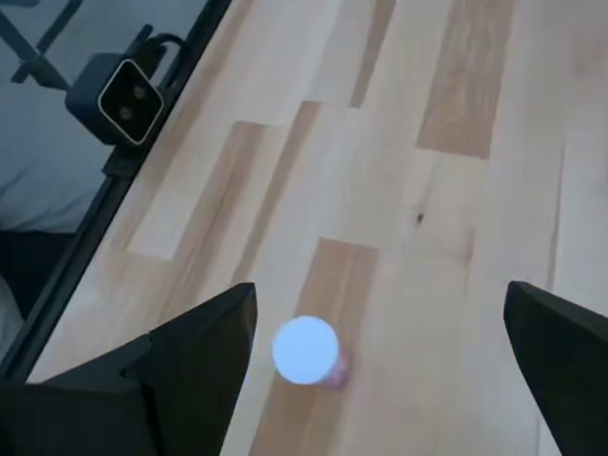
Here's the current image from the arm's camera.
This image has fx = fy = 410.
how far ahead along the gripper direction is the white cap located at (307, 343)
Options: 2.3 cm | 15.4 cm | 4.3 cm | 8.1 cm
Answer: 4.3 cm
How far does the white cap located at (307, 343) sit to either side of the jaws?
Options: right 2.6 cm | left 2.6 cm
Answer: left 2.6 cm
